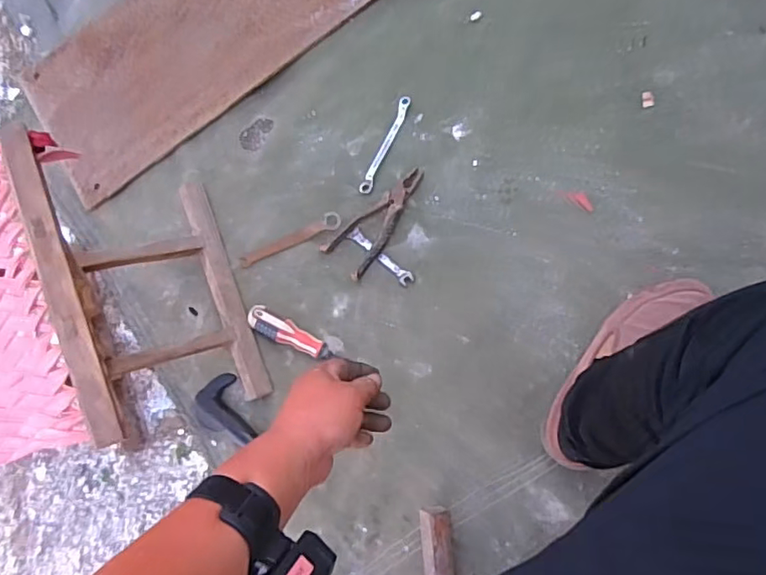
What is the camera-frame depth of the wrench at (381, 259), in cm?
77.2
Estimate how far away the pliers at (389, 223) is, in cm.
76.6
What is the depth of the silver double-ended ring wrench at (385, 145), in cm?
78.1
